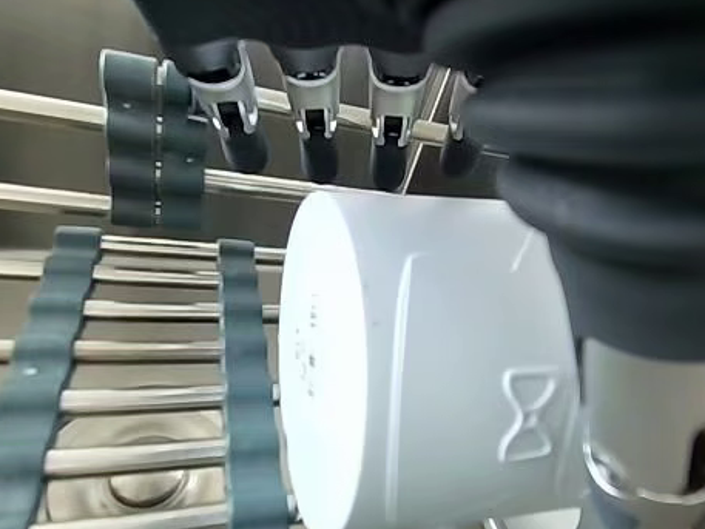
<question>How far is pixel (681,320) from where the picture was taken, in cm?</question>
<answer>5.7</answer>
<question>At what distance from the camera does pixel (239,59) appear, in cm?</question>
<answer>12.8</answer>
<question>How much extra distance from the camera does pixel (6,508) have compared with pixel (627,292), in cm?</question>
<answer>4.5</answer>
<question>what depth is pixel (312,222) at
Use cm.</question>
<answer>11.1</answer>
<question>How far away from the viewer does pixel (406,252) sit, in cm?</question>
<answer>9.2</answer>
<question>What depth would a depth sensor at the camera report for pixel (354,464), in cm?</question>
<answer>8.6</answer>
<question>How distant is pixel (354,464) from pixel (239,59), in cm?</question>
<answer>10.3</answer>
